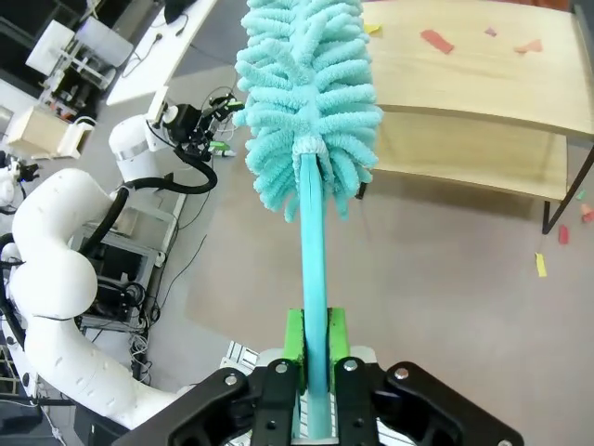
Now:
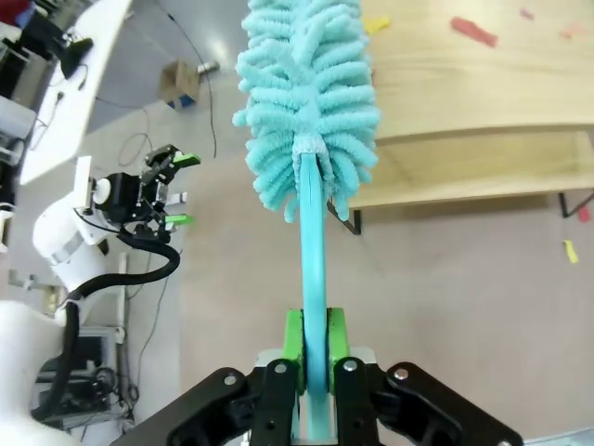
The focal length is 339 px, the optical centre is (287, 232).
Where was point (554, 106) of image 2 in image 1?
[475, 101]
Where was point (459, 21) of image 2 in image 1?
[432, 36]
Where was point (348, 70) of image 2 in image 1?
moved
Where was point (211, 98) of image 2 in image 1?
hidden
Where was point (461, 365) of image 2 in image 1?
[413, 331]
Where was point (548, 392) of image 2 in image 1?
[483, 386]
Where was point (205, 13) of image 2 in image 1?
out of view
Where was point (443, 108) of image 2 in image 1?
[392, 93]
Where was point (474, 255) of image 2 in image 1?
[451, 241]
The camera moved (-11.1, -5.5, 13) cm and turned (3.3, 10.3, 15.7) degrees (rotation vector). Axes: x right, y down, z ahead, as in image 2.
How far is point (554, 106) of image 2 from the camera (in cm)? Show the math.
Same point in image 1: (475, 101)
Lens distortion: too large to triangulate
Depth ≈ 18.7 cm
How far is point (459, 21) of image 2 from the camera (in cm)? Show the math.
Same point in image 1: (432, 36)
Lens distortion: too large to triangulate
Depth ≈ 23.2 cm
